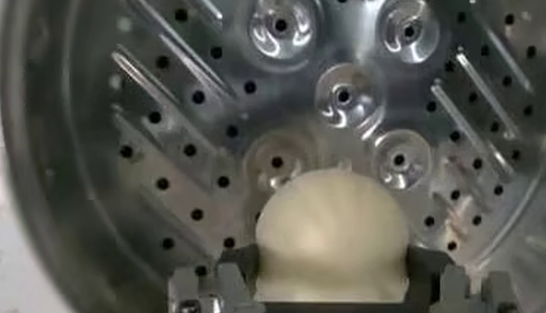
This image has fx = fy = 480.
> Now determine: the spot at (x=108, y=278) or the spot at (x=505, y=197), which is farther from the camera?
the spot at (x=505, y=197)
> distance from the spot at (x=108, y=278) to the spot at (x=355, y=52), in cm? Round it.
17 cm
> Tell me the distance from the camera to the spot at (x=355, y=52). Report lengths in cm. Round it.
26 cm
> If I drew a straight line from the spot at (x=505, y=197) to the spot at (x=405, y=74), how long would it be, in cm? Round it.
11 cm
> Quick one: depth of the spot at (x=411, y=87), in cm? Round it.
27 cm
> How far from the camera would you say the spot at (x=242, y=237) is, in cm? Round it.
27 cm
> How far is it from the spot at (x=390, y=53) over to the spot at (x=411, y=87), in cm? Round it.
2 cm
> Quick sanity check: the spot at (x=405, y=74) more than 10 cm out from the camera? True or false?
true
